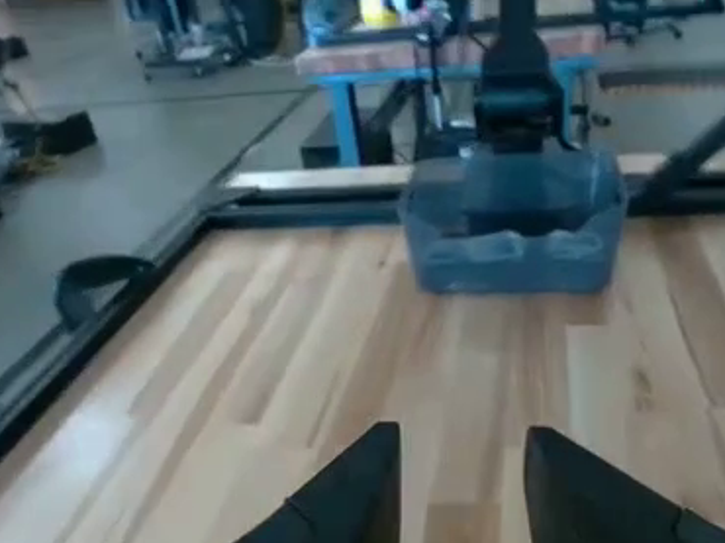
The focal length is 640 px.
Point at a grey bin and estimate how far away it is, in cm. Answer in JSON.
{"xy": [486, 197], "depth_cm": 68.3}
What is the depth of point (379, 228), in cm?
72.2
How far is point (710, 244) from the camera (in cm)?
61.4
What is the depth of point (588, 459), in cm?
9.1
